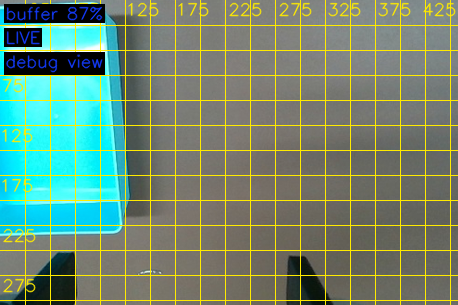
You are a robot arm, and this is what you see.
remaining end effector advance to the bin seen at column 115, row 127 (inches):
14.2
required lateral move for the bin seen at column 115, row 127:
left
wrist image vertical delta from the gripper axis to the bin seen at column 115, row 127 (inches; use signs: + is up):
+1.9
